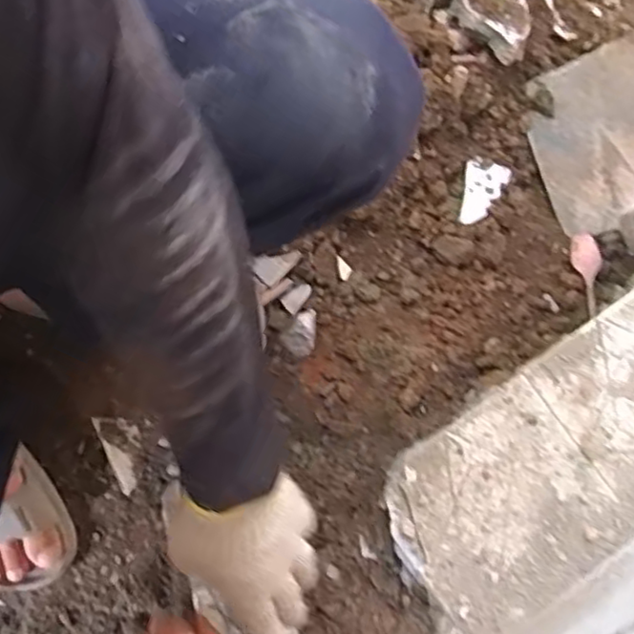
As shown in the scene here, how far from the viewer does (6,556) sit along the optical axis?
0.64 m

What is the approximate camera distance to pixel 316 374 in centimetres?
75.5

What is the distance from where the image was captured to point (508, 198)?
79.5 centimetres

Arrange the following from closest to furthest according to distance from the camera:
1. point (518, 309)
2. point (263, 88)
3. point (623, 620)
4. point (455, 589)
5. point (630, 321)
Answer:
1. point (263, 88)
2. point (623, 620)
3. point (455, 589)
4. point (630, 321)
5. point (518, 309)

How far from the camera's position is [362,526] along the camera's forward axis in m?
0.67

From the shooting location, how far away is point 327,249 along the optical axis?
739mm

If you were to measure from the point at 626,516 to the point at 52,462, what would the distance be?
57.2cm

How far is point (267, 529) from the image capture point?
17.15 inches

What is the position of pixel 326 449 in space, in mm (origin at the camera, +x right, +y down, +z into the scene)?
(10, 146, 719)

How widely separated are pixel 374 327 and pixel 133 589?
38.0cm

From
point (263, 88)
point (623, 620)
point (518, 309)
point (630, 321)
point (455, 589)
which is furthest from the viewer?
point (518, 309)

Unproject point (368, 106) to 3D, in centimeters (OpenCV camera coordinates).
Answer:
(2.4, -10.0, 31.0)

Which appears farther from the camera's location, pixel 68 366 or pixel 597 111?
pixel 597 111

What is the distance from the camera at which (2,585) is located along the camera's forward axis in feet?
2.10

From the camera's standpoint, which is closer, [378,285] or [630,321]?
[630,321]

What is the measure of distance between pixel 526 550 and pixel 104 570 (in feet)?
1.36

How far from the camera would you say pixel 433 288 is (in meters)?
0.78

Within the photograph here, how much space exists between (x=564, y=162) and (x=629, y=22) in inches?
9.32

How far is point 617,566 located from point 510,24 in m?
0.56

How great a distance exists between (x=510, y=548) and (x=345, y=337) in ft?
0.94

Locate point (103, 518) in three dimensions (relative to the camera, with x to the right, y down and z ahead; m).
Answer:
(-0.219, 0.207, 0.670)

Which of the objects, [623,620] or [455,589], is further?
[455,589]

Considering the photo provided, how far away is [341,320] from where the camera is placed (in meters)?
0.76
